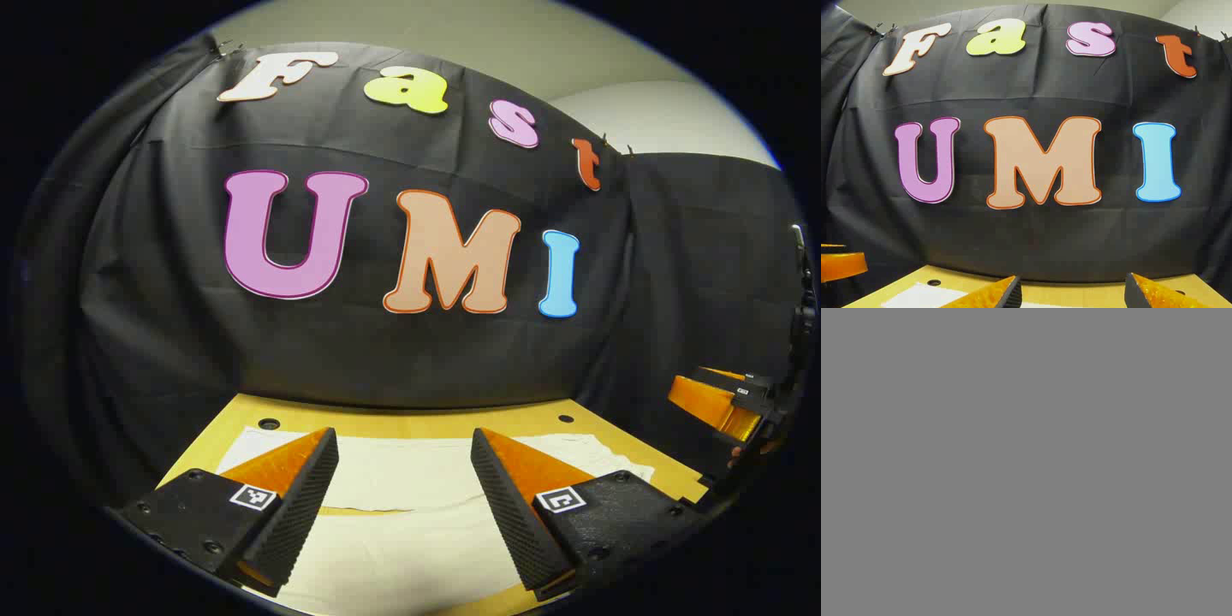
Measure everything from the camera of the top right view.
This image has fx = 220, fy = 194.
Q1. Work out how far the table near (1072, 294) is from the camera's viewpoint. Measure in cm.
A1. 50.3 centimetres

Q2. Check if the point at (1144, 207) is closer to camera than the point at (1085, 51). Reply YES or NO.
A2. YES

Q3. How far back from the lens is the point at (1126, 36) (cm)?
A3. 69.2 centimetres

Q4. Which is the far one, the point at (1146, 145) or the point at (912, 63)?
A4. the point at (912, 63)

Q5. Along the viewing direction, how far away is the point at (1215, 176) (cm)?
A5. 54.3 centimetres

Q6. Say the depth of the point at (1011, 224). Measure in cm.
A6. 60.0 centimetres

